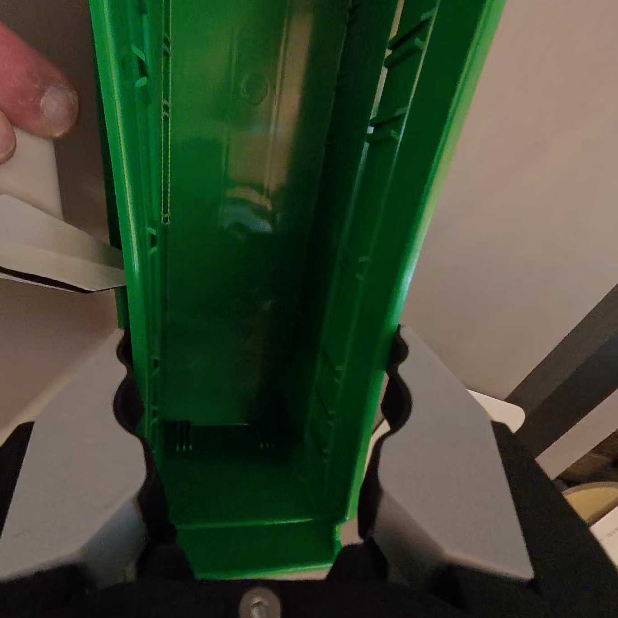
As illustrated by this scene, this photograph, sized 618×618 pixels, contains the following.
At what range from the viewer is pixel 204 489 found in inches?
7.40

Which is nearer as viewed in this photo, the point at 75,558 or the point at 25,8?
the point at 75,558

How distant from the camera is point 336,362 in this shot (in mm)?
167

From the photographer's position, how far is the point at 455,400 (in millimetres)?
96

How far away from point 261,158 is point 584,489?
12.16 inches

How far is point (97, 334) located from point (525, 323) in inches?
16.41

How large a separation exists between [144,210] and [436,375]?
103 millimetres

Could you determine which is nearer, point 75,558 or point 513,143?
point 75,558

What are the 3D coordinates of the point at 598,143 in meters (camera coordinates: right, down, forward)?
(0.216, -0.120, 0.327)

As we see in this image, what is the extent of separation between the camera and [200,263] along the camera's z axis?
19.3 cm

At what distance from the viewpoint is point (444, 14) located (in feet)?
0.405

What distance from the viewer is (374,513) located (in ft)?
0.236

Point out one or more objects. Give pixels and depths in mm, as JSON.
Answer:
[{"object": "dark table leg", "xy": [605, 323], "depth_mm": 415}]

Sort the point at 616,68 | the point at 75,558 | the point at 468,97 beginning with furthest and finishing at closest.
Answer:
the point at 616,68
the point at 468,97
the point at 75,558

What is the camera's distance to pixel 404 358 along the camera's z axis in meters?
0.116

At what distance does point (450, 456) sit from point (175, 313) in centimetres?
16.1

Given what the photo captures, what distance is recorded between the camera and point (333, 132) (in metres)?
0.186

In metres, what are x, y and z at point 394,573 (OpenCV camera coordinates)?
(0.017, 0.053, 0.068)
